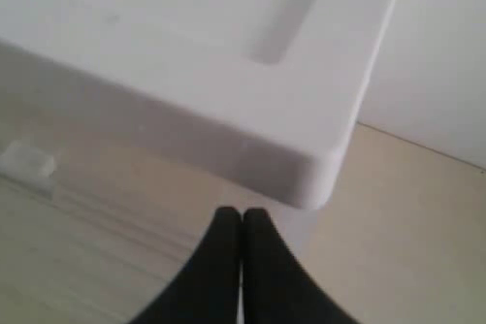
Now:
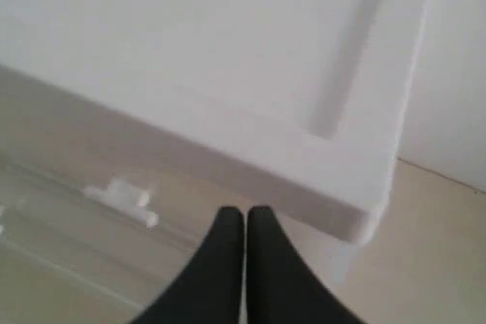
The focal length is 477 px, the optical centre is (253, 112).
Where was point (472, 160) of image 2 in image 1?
[467, 136]
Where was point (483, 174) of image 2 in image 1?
[480, 152]
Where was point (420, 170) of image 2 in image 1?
[411, 150]
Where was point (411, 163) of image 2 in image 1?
[401, 143]
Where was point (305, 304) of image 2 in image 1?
on the gripper
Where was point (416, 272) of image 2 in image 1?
[406, 262]
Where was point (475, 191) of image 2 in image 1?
[472, 172]
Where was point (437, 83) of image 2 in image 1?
[423, 47]
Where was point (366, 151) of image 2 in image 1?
[294, 85]
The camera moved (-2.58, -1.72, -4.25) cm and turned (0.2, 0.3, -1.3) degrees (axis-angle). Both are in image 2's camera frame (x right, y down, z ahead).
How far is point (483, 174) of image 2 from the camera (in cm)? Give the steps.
In image 1: (480, 152)
Lens distortion: small
Without the rotation = (480, 152) rotated by (-0.2, -0.3, 1.3) degrees = (476, 159)
Disparity in y = 159 - 174 = -15 px
Pixels from centre = 159 - 112 = 47 px
Depth = (focal length * move down - pixels from centre * move ahead) / disparity = (477 * (-1.72) - 47 * (-4.25)) / (-15) = (-820.44 - (-199.75)) / (-15) = -620.69 / (-15) = 41.4 cm
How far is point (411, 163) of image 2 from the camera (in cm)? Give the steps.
In image 1: (401, 143)
Lens distortion: small
Without the rotation = (401, 143) rotated by (-0.2, -0.3, 1.3) degrees = (398, 148)
Disparity in y = 148 - 163 = -15 px
Pixels from centre = 148 - 112 = 36 px
Depth = (focal length * move down - pixels from centre * move ahead) / disparity = (477 * (-1.72) - 36 * (-4.25)) / (-15) = (-820.44 - (-153)) / (-15) = -667.44 / (-15) = 44.5 cm
